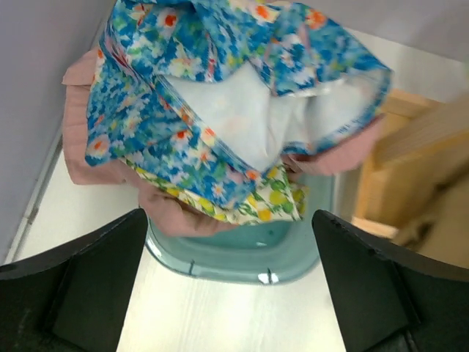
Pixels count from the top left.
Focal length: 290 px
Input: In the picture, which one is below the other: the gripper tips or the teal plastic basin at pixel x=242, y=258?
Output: The teal plastic basin at pixel x=242, y=258.
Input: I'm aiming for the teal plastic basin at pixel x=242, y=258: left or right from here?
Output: Right.
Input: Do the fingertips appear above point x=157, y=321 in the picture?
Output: Yes.
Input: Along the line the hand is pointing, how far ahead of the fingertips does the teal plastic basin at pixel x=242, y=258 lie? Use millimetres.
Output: 95 millimetres.
